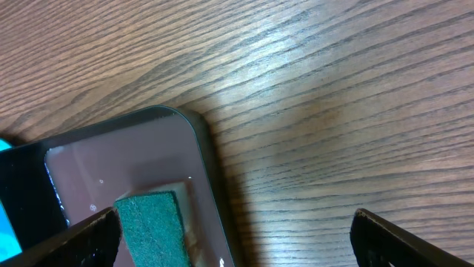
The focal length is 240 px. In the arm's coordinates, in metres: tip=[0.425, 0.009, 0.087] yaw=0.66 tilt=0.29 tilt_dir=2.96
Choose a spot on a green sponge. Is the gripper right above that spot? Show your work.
Green sponge: pixel (149, 211)
Spot straight below the gripper: (259, 153)
Gap right in the picture ≈ -0.078 m
Gap up in the picture ≈ -0.042 m
Picture right, in the arm's axes = (cos(yaw), sin(yaw)) = (cos(0.66), sin(0.66)) = (0.790, 0.613)
Picture up, in the arm's axes = (-sin(yaw), cos(yaw)) = (-0.613, 0.790)
Move = gap right × picture right + gap up × picture up = -0.078 × (0.790, 0.613) + (-0.042) × (-0.613, 0.790) = (-0.036, -0.081) m
Goal = tip + move = (0.425, 0.009) + (-0.036, -0.081) = (0.389, -0.072) m
Distance to move = √((-0.036)² + (-0.081)²) = 0.089 m
Lined up (within 0.02 m)? 0.089 ≥ 0.02, so no
